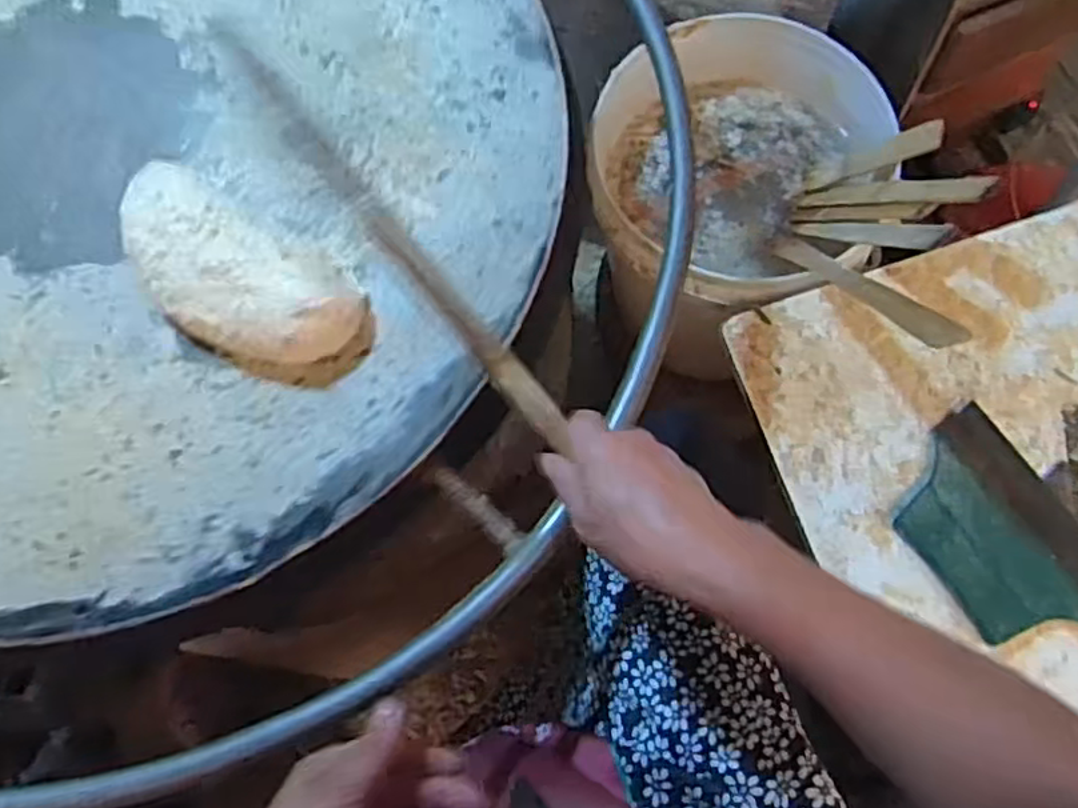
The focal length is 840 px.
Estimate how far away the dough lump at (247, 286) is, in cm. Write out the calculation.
Endpoints: (120, 200), (368, 354)
Actual size ≈ 17.7 cm
Size in pixels = √((368 - 120)² + (354 - 200)²) = 292 px
Distance = focal length · actual size / size in pixels = 840 · 17.7 / 292 = 50.9 cm
